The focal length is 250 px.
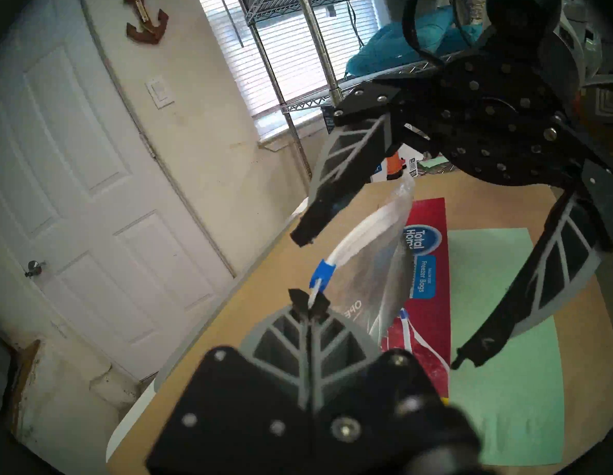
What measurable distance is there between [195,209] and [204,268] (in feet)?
1.02

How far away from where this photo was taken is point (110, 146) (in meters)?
0.88

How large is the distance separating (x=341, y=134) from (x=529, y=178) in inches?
4.00

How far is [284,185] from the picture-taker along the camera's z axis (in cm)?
119.6

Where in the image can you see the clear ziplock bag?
(372,269)

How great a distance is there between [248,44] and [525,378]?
1296mm

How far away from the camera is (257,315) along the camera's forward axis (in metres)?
0.33

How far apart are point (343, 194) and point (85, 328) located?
152.1cm

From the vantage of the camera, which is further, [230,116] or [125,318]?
[125,318]

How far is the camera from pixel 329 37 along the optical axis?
1.09 meters

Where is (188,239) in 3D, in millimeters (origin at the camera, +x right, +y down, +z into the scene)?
(-539, 8, 1131)

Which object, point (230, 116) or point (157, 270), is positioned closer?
point (230, 116)

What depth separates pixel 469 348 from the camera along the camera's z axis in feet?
0.26

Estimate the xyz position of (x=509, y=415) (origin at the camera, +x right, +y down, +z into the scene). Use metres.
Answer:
(0.149, 0.131, 0.144)

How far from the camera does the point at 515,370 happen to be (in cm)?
16.9

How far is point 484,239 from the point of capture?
11.85 inches

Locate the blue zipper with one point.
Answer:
(323, 271)

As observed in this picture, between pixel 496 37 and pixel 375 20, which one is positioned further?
pixel 375 20

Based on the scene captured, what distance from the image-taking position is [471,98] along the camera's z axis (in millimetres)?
108
